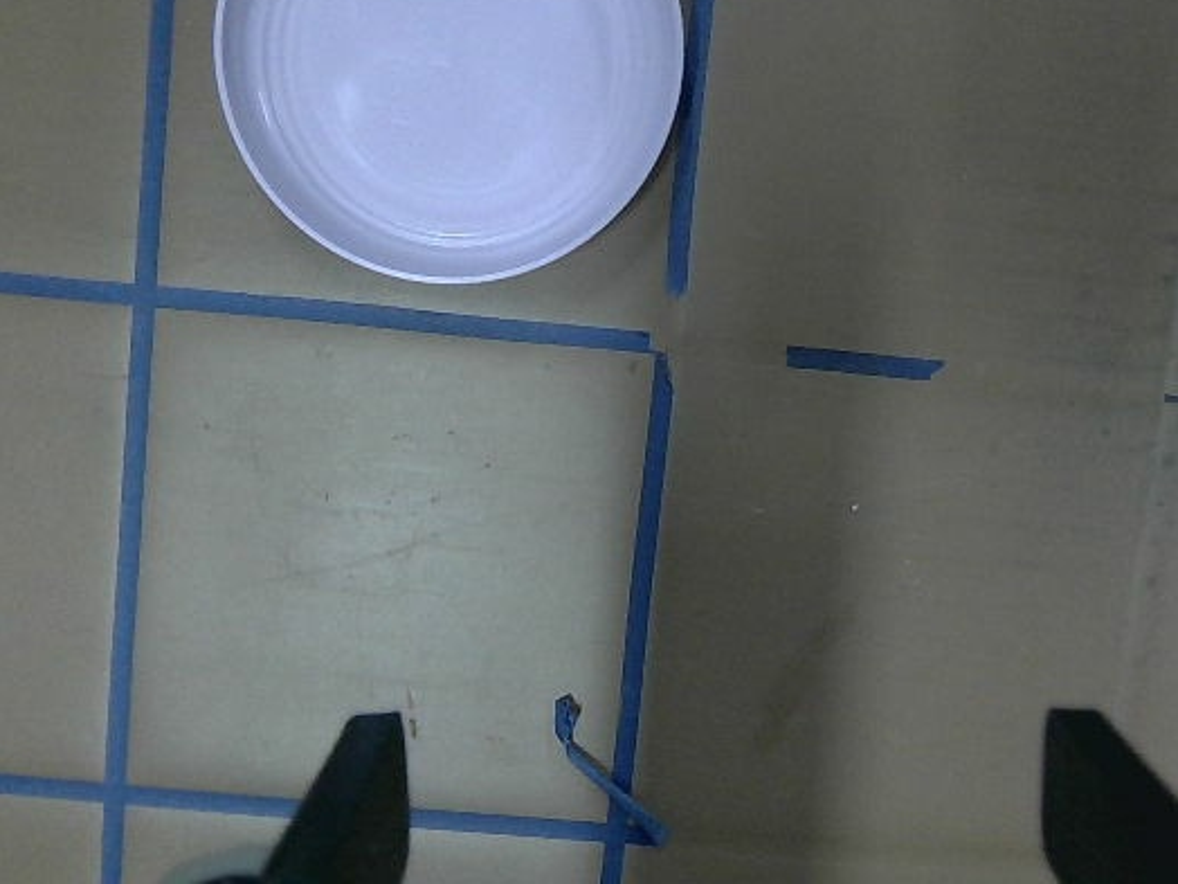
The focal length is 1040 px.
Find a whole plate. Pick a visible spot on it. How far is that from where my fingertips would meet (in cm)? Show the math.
Where the fingertips would meet: at (729, 721), depth ~ 16.0 cm
Whole plate: at (450, 23), depth ~ 46.4 cm
Ahead = object depth - fingertip depth = 46.4 - 16.0 = 30.4 cm
Right of the fingertips ~ -10.2 cm
Down from the fingertips ~ -20.1 cm
Straight-line distance = sqrt(ahead**2 + right**2 + down**2) = sqrt(30.4**2 + (-10.2)**2 + (-20.1)**2) = 37.8 cm
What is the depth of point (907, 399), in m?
0.49
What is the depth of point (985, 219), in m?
0.48
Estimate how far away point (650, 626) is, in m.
0.49
